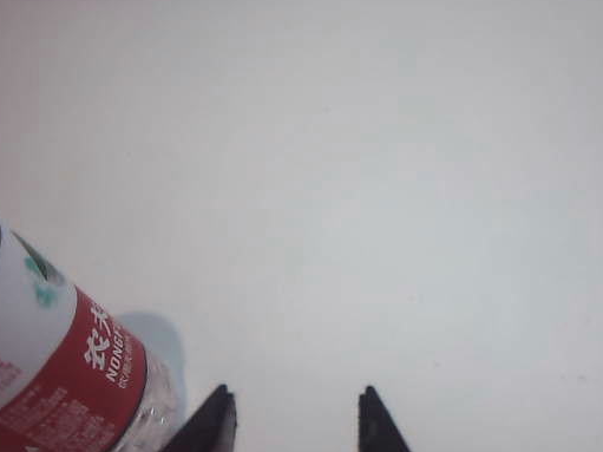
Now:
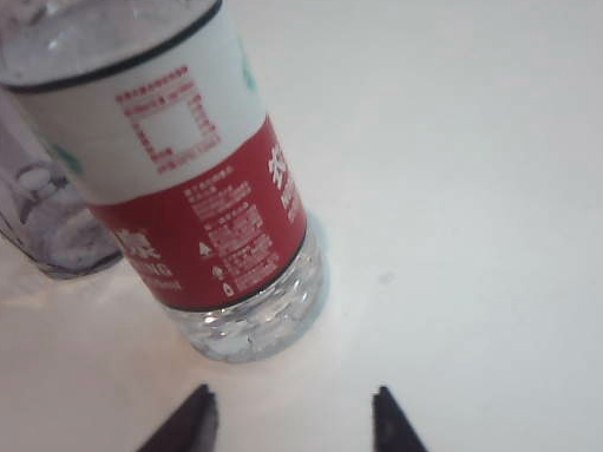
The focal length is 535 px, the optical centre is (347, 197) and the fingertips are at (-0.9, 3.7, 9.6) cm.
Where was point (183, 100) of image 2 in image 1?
out of view
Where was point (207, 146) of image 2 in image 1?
[7, 381]
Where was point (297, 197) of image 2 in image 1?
[132, 350]
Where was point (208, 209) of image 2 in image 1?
[25, 423]
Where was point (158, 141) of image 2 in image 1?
out of view
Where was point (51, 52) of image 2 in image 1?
out of view
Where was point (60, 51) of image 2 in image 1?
out of view
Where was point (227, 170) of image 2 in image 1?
[35, 389]
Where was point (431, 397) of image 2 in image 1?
out of view
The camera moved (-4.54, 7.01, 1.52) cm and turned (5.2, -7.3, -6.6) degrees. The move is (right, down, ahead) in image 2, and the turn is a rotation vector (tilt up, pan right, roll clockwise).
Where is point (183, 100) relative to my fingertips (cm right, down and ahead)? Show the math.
Same point in image 1: out of view, so can't triangulate
Depth by eye ≈ 13.5 cm
Right of the camera = (x - centre x) × depth / focal length = (183 - 347) × 13.5 / 535 = -4.1 cm
Down from the camera = (y - centre y) × depth / focal length = (100 - 197) × 13.5 / 535 = -2.4 cm
From the fingertips = (right, down, depth) - fingertips = (-4.1, -2.4, 13.5) - (-0.9, 3.7, 9.6) = (-3.2, -6.1, 3.9) cm
Between the fingers? no
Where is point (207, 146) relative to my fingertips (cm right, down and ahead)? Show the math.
Same point in image 1: (7, 381)
Lens distortion: small
With the camera's turn undone = (7, 381) rotated by (-5.2, 7.3, 6.6) degrees = (67, 386)
Shift in y = 386 - 146 = 240 px
Pixels from centre = 386 - 197 = 189 px
Depth = (focal length × move down - pixels from centre × move ahead) / shift = (535 × 7.01 - 189 × 1.52) / 240 = (3750.35 - 287.28) / 240 = 3463.07 / 240 = 14.4 cm
Right of the camera = (x - centre x) × depth / focal length = (207 - 347) × 14.4 / 535 = -3.8 cm
Down from the camera = (y - centre y) × depth / focal length = (146 - 197) × 14.4 / 535 = -1.4 cm
From the fingertips = (right, down, depth) - fingertips = (-3.8, -1.4, 14.4) - (-0.9, 3.7, 9.6) = (-2.9, -5.1, 4.8) cm
Between the fingers? no
